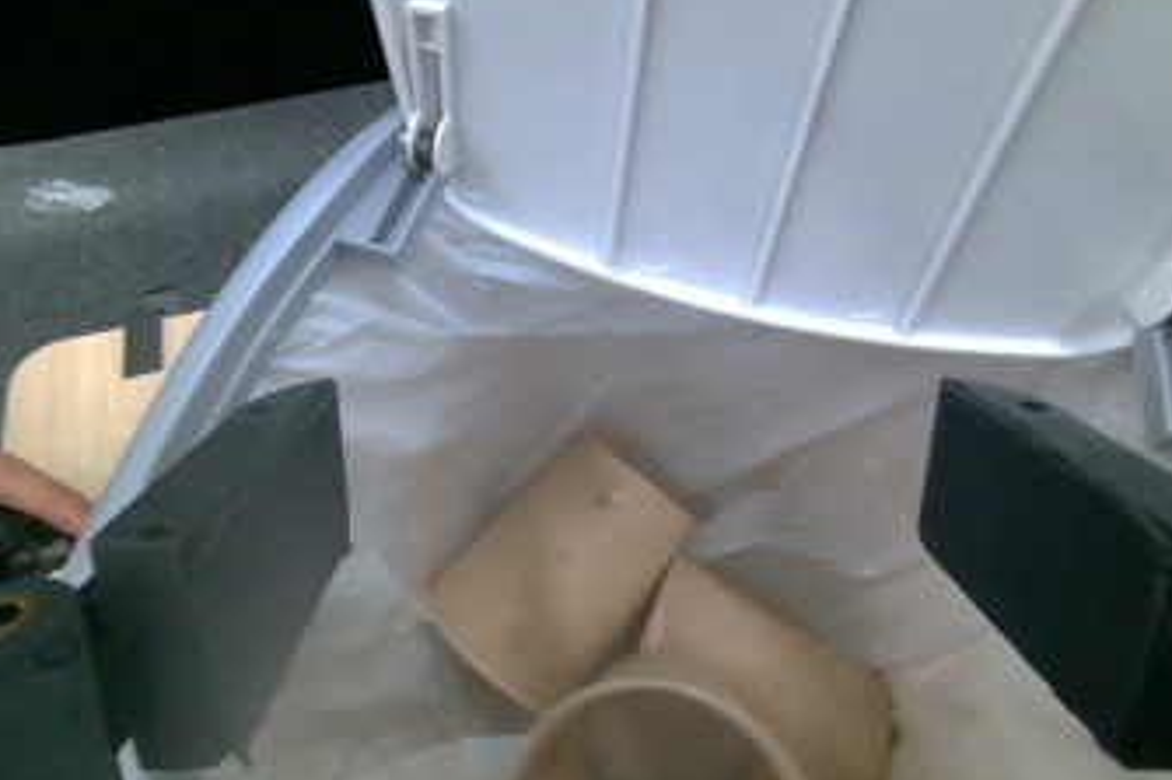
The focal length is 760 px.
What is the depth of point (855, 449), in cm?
23.7
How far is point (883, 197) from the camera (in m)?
0.14
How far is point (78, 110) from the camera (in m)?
1.20
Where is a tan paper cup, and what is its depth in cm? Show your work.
Position in the image: (540, 592)
Endpoints: (501, 514), (624, 633)
Size in pixels = sqrt((624 - 501)**2 + (633 - 514)**2) = 171 px
Real size ~ 5.9 cm
Distance = focal length * real size / size in pixels = 760 * 5.9 / 171 = 26.2 cm
